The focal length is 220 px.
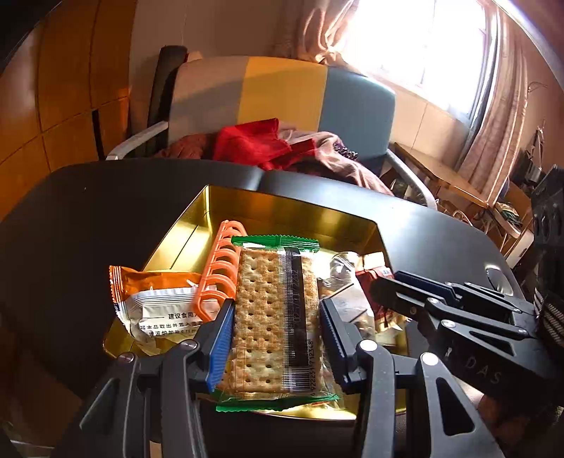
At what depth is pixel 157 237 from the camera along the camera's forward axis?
0.304 metres

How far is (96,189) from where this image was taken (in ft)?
1.264

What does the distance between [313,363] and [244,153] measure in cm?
67.8

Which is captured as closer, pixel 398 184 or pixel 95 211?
pixel 95 211

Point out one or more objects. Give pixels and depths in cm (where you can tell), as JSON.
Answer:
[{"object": "orange-and-white snack bag", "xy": [158, 303], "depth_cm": 15.2}, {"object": "yellow-and-blue armchair", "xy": [282, 95], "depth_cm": 81.7}, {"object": "orange plastic rack", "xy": [220, 268], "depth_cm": 18.9}, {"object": "black table", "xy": [88, 211]}, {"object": "gold tin", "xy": [292, 208], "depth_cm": 32.4}]

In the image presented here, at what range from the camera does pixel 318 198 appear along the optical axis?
450 mm

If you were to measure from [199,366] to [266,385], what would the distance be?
0.034m

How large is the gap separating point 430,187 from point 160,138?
4.607ft

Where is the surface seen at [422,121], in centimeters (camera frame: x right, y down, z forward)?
(98.3, -84.4, 103.4)

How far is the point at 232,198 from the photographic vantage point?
0.325 metres

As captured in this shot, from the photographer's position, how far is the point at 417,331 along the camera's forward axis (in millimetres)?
242

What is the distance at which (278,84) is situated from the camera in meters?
0.790

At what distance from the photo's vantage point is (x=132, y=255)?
10.66 inches

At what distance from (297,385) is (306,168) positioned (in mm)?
661

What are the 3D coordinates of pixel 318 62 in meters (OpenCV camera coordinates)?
(0.203, -0.914, 0.771)

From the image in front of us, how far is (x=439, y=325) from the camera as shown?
2.90 inches

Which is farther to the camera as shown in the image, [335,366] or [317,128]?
[317,128]

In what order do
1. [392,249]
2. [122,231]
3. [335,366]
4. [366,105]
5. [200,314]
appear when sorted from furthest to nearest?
1. [366,105]
2. [392,249]
3. [122,231]
4. [200,314]
5. [335,366]
